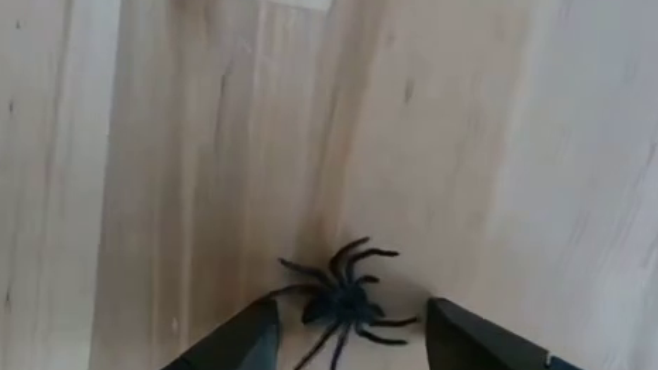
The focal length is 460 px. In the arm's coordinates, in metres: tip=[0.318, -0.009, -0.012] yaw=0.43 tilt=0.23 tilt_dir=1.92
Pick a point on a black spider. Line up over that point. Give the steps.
Black spider: at (341, 302)
Going straight down, the gripper lands at: (356, 316)
Error right in the picture: about -0.004 m
Error up in the picture: about 0.004 m
Picture right, in the arm's axes = (cos(yaw), sin(yaw)) = (cos(0.43), sin(0.43)) = (0.909, 0.417)
Picture up, in the arm's axes = (-sin(yaw), cos(yaw)) = (-0.417, 0.909)
Move = error right * picture right + error up * picture up = -0.004 * (0.909, 0.417) + 0.004 * (-0.417, 0.909) = (-0.005, 0.002) m
Goal = tip + move = (0.318, -0.009) + (-0.005, 0.002) = (0.313, -0.007) m
Length of the move = sqrt((-0.005)^2 + 0.002^2) = 0.005 m
Lined up already (within 0.02 m)? 0.005 < 0.02, so yes
